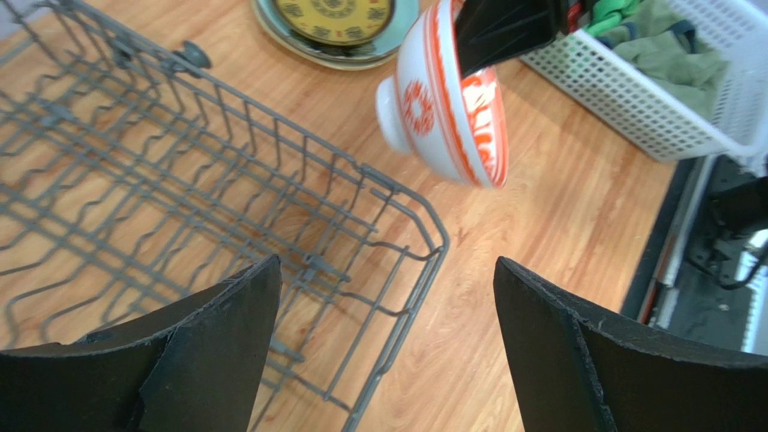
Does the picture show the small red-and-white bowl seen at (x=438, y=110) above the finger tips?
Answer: yes
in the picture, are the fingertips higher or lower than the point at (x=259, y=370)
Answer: higher
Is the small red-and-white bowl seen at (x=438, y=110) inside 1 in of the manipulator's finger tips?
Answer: no
